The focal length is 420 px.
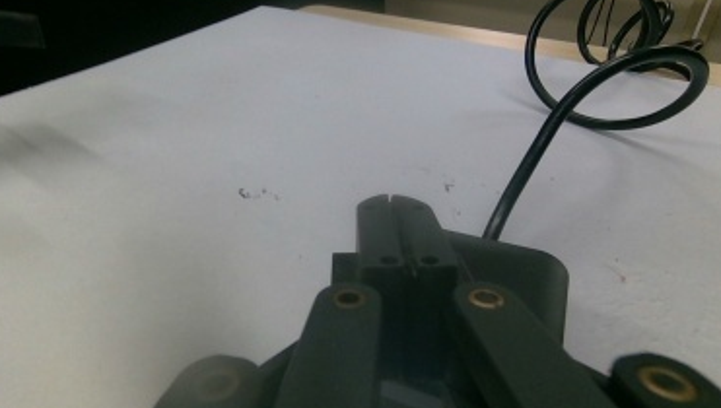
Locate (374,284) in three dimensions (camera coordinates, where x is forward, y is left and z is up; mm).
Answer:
(82, -3, -16)

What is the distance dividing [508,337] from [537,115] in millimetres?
283

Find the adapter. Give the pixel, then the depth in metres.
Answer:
(527, 263), 0.132 metres

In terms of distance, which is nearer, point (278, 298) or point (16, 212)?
point (278, 298)

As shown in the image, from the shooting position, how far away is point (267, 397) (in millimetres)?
57

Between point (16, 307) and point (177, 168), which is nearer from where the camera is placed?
point (16, 307)

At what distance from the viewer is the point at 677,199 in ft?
0.758

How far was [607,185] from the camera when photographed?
244mm

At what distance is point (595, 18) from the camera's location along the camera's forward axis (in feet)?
4.255

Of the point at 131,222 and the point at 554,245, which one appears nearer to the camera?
the point at 554,245

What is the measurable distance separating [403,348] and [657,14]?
0.353m

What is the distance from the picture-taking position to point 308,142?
1.020ft

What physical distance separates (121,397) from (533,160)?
0.206 m

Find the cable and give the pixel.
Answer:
(533,156)

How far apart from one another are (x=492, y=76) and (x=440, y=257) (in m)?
0.322

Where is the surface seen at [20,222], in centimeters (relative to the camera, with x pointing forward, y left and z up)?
(26.6, 22.0, -1.2)

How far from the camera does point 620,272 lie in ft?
0.643

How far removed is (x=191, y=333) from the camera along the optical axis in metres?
0.191

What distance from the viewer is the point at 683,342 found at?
0.168 m
